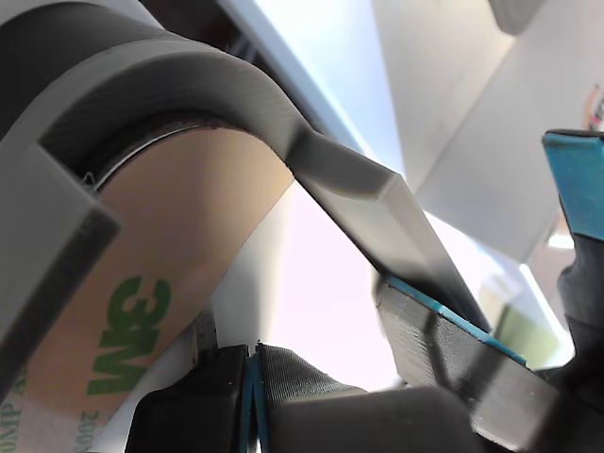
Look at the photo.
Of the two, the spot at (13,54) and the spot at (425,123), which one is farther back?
I'd go with the spot at (425,123).
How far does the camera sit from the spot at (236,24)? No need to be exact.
Roughly 22 centimeters from the viewpoint.
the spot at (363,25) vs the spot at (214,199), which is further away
I'd go with the spot at (363,25).
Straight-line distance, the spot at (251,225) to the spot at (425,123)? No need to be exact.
Close to 21 centimeters.
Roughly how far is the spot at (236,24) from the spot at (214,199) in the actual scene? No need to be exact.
I get 14 centimeters.
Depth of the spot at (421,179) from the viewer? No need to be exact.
That's 33 centimeters.
